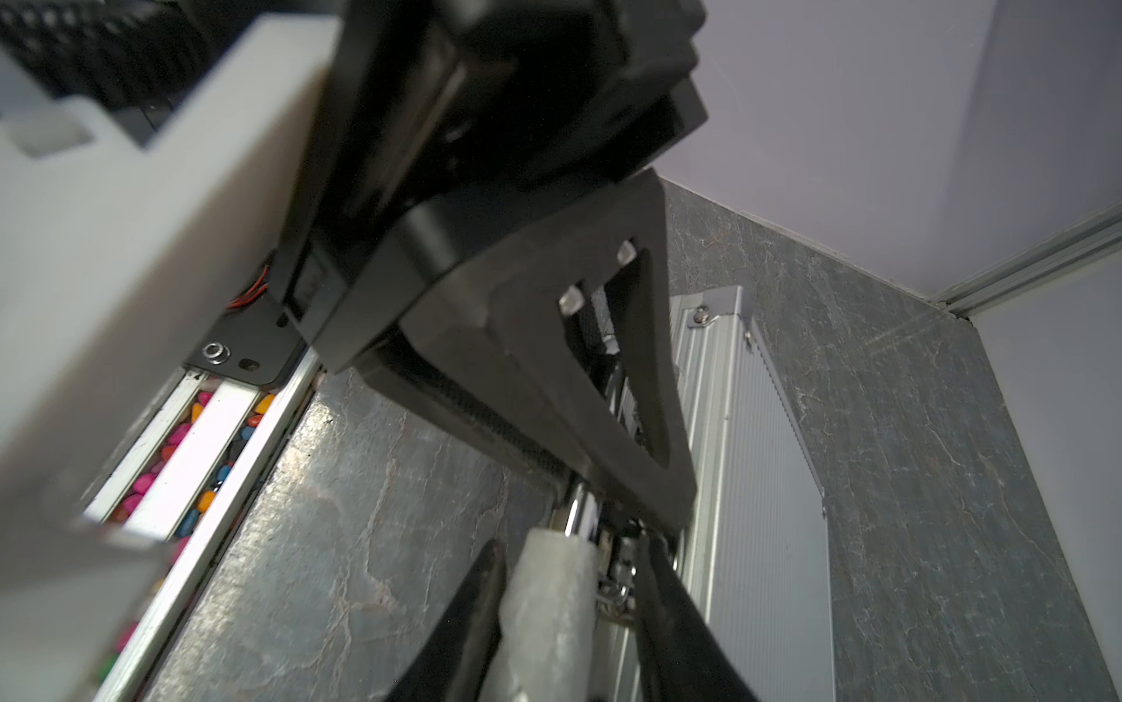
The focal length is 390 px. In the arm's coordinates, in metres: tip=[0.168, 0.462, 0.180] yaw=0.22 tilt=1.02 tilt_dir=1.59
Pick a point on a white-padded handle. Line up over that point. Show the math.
White-padded handle: pixel (545, 607)
Where the gripper would land: (565, 566)
Error right in the image ≈ -0.010 m
Error up in the image ≈ -0.007 m
Image right, in the arm's axes = (cos(yaw), sin(yaw)) = (cos(0.22), sin(0.22)) = (0.976, 0.218)
Image up, in the arm's axes = (-sin(yaw), cos(yaw)) = (-0.218, 0.976)
Move = error right * image right + error up * image up = -0.010 * (0.976, 0.218) + (-0.007) * (-0.218, 0.976) = (-0.008, -0.009) m
New position = tip + move = (0.168, 0.462) + (-0.008, -0.009) = (0.160, 0.453) m
Length of the move = sqrt((-0.008)^2 + (-0.009)^2) = 0.012 m
Already lined up (within 0.02 m)? 0.012 < 0.02, so yes
